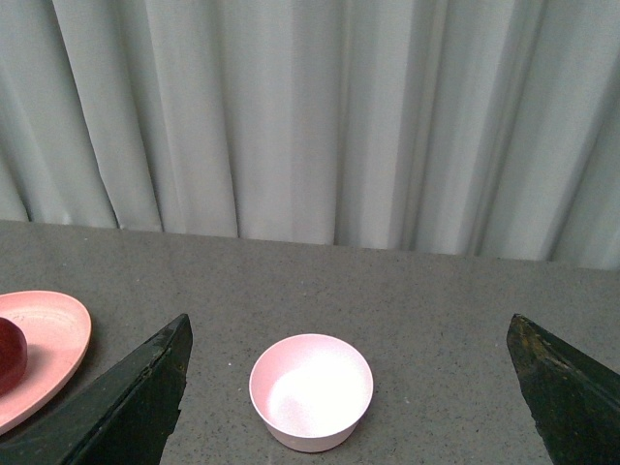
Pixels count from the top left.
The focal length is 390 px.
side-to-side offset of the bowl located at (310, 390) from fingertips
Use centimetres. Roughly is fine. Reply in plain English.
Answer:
Lining my fingers up with the bowl takes a sideways move of 1 centimetre to the left.
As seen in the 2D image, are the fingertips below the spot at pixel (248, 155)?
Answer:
Yes.
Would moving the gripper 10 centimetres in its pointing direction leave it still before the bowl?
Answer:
Yes.
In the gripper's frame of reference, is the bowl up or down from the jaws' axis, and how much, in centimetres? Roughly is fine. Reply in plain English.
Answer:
Aligning the fingers with the bowl, as seen in the wrist camera, takes a vertical move of 29 centimetres down.
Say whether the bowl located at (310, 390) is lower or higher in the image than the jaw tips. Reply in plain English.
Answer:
The bowl located at (310, 390) is lower in the image.
